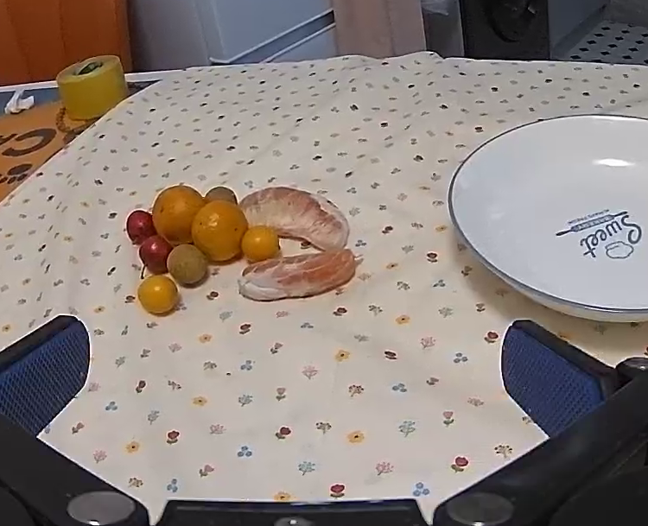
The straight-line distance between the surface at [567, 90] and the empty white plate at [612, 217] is 216 millimeters.
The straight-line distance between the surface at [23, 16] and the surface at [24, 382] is 1412 millimeters.
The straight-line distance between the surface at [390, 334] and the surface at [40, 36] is 1225 millimeters.
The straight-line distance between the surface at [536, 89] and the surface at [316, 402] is 393 millimeters.
